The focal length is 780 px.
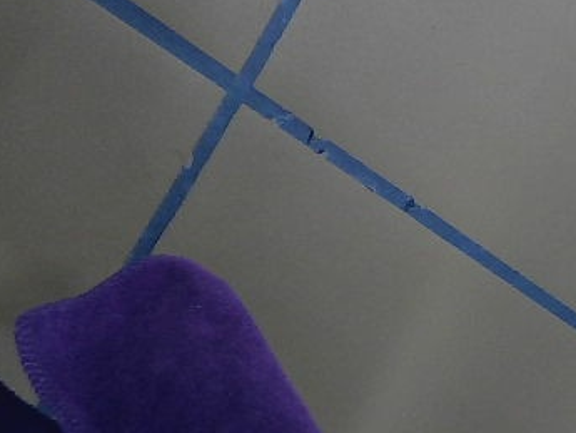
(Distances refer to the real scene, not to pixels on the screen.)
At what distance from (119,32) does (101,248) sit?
10.1cm

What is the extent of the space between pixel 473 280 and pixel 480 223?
3.6cm

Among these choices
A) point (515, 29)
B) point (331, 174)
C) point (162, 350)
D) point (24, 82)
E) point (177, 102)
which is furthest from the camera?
point (515, 29)

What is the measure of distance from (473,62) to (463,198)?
0.082 m

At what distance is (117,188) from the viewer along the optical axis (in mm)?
371

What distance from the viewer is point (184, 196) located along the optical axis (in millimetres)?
387

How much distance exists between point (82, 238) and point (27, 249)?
2.4 cm

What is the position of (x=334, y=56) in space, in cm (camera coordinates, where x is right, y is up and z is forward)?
(2.5, 8.6, 41.1)

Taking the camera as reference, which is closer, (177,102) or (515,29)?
(177,102)

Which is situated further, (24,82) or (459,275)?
(459,275)

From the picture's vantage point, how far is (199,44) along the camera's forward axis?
0.376 m

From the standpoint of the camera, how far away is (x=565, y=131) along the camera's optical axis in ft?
1.639

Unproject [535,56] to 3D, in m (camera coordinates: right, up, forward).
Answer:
(0.155, 0.101, 0.476)

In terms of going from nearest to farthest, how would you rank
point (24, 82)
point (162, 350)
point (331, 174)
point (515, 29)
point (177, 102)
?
1. point (162, 350)
2. point (24, 82)
3. point (177, 102)
4. point (331, 174)
5. point (515, 29)

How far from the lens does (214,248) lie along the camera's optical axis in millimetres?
400

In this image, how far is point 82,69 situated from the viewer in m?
0.354

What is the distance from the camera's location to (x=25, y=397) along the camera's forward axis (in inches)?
14.50

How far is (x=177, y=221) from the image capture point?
38.9 centimetres

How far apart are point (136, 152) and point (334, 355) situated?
0.165 m

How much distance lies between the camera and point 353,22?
1.352 ft

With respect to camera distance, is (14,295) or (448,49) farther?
(448,49)

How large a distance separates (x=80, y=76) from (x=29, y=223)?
0.070 m

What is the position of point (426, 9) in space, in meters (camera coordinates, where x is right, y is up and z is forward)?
(0.079, 0.118, 0.432)
